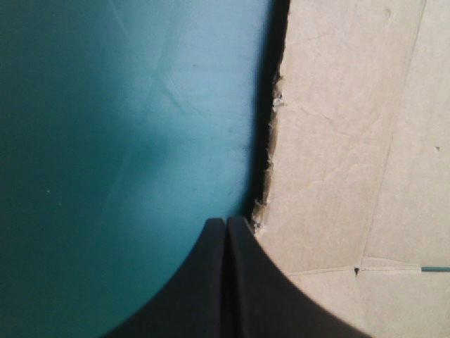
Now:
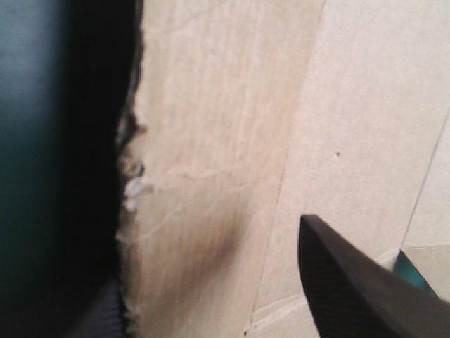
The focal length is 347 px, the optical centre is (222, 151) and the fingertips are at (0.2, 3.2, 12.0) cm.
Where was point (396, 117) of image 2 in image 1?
out of view
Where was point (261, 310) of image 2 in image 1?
[371, 259]
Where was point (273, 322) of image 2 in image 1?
[381, 275]
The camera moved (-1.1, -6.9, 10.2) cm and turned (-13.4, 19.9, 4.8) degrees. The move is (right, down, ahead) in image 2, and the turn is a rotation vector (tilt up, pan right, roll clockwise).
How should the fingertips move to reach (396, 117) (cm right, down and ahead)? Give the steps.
Same point in image 1: out of view, so can't triangulate
Depth ≈ 18.9 cm
Right of the camera = (x - centre x) · depth / focal length = (396 - 222) · 18.9 / 347 = 9.5 cm
Down from the camera = (y - centre y) · depth / focal length = (117 - 151) · 18.9 / 347 = -1.9 cm
Offset = (right, down, depth) - fingertips = (9.5, -1.9, 18.9) - (0.2, 3.2, 12.0) = (9.3, -5.1, 6.9) cm
Would closing now pinch that exact spot? no
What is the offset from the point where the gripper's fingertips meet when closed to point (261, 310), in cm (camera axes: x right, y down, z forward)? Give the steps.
Same point in image 1: (371, 259)
Lens distortion: small
With the camera's turn undone = (371, 259) rotated by (13.4, -19.9, -4.8) degrees = (243, 162)
Shift in y = 162 - 310 = -148 px
Pixels from centre = 162 - 151 = 11 px
Depth = (focal length · move down - pixels from centre · move ahead) / shift = (347 · (-6.9) - 11 · 10.2) / (-148) = (-2394.3 - 112.2) / (-148) = -2506.5 / (-148) = 16.9 cm
Right of the camera = (x - centre x) · depth / focal length = (261 - 222) · 16.9 / 347 = 1.9 cm
Down from the camera = (y - centre y) · depth / focal length = (310 - 151) · 16.9 / 347 = 7.7 cm
Offset = (right, down, depth) - fingertips = (1.9, 7.7, 16.9) - (0.2, 3.2, 12.0) = (1.7, 4.5, 4.9) cm
Would closing now pinch that exact spot? no
